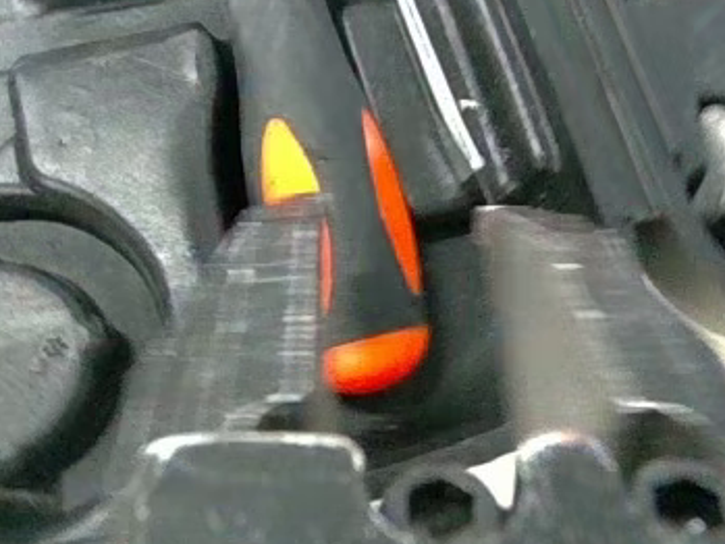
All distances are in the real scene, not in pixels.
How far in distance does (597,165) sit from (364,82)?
0.150ft

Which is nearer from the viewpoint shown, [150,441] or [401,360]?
[150,441]

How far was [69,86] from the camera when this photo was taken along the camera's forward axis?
0.14 m

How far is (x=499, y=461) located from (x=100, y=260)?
0.268 ft

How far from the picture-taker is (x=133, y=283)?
0.463 feet

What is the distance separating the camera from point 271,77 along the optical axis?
5.54 inches

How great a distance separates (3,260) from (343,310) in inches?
2.26

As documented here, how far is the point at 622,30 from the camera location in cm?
15.3

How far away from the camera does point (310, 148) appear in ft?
0.45

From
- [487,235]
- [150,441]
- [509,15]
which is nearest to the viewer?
[150,441]

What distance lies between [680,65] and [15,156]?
0.12 m

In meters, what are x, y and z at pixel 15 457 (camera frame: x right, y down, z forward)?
(-0.052, 0.028, 0.126)

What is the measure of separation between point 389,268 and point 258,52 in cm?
4.4

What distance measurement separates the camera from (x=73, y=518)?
124 mm

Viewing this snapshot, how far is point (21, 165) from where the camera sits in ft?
0.44

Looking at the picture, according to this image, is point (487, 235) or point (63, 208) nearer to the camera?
point (487, 235)

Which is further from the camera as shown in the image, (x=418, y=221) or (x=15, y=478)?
(x=418, y=221)

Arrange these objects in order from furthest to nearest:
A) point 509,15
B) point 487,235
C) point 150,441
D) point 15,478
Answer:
point 509,15
point 15,478
point 487,235
point 150,441

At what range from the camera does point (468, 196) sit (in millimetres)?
153

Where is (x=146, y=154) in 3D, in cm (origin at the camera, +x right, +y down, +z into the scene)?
(-3.6, -2.0, 13.6)

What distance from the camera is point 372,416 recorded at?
5.02 inches

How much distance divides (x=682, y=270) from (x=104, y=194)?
0.325 feet

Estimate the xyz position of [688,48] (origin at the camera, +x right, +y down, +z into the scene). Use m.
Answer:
(0.063, -0.043, 0.157)
